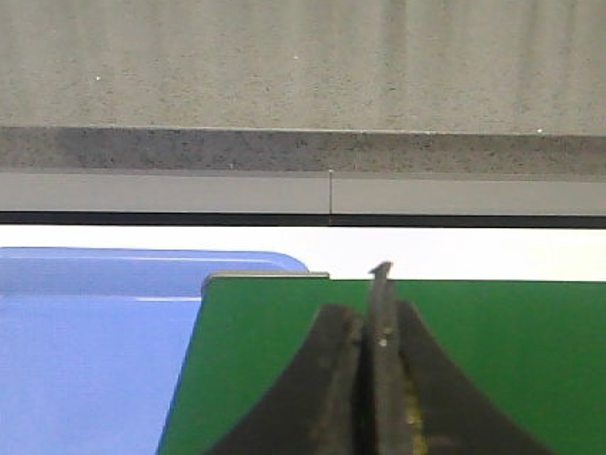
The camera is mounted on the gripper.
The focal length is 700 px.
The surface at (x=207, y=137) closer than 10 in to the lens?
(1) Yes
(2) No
2
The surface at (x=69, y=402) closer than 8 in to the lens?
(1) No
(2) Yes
1
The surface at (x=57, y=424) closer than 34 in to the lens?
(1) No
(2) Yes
2
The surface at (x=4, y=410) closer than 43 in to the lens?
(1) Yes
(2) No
1
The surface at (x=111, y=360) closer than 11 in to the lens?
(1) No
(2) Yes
1
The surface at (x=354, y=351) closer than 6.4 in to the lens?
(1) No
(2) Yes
2
